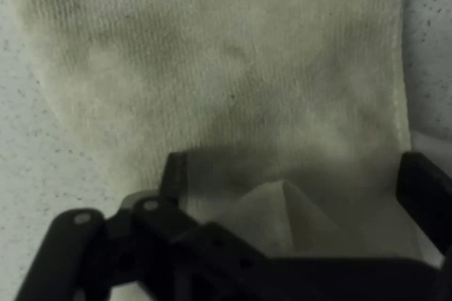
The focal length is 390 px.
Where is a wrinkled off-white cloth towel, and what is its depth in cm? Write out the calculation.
Location: (211, 30)
Endpoints: (43, 89), (404, 89)
Span in pixels = 404 - 43 = 361 px
Physical span ≈ 15.6 cm
Distance = focal length × physical span / span in pixels = 390 × 15.6 / 361 = 16.9 cm
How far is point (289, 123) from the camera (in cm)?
17.3
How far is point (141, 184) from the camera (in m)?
0.18
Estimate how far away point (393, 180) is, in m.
0.18
